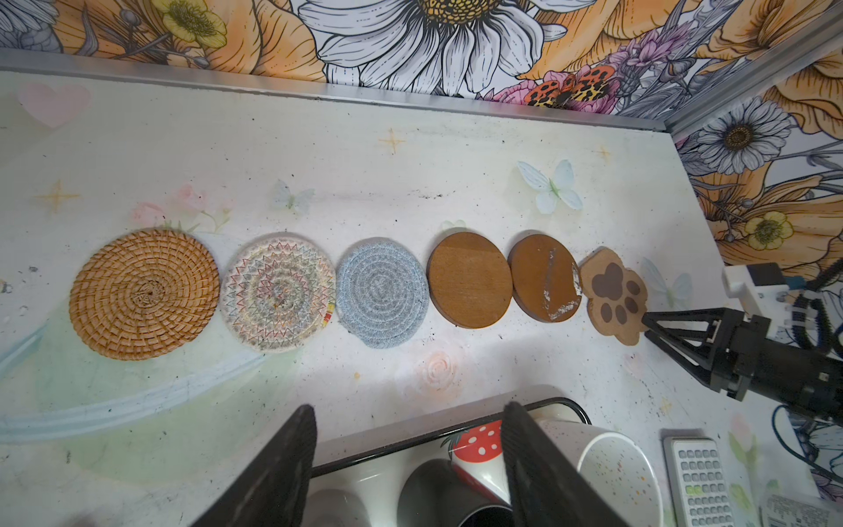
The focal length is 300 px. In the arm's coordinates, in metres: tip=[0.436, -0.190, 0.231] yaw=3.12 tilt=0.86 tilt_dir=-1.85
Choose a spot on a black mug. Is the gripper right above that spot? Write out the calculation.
Black mug: at (443, 498)
Where the gripper would land: (345, 389)
Error right in the picture ≈ 0.073 m
Error up in the picture ≈ -0.070 m
Picture right, in the arm's axes = (cos(yaw), sin(yaw)) = (cos(3.12), sin(3.12)) = (-1.000, 0.022)
Picture up, in the arm's axes = (-sin(yaw), cos(yaw)) = (-0.022, -1.000)
Move = error right × picture right + error up × picture up = 0.073 × (-1.000, 0.022) + (-0.070) × (-0.022, -1.000) = (-0.071, 0.072) m
New position = tip + move = (0.436, -0.190) + (-0.071, 0.072) = (0.365, -0.118) m
Length of the move = √((-0.071)² + 0.072²) = 0.101 m
Lined up (within 0.02 m)? 0.101 ≥ 0.02, so no
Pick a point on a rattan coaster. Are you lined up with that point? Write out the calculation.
Rattan coaster: at (145, 295)
Where the gripper would land: (345, 389)
Error right in the picture ≈ -0.178 m
Error up in the picture ≈ 0.073 m
Picture right, in the arm's axes = (cos(yaw), sin(yaw)) = (cos(3.12), sin(3.12)) = (-1.000, 0.022)
Picture up, in the arm's axes = (-sin(yaw), cos(yaw)) = (-0.022, -1.000)
Move = error right × picture right + error up × picture up = -0.178 × (-1.000, 0.022) + 0.073 × (-0.022, -1.000) = (0.176, -0.077) m
New position = tip + move = (0.436, -0.190) + (0.176, -0.077) = (0.612, -0.267) m
Length of the move = √(0.176² + (-0.077)²) = 0.192 m
Lined up (within 0.02 m)? 0.192 ≥ 0.02, so no
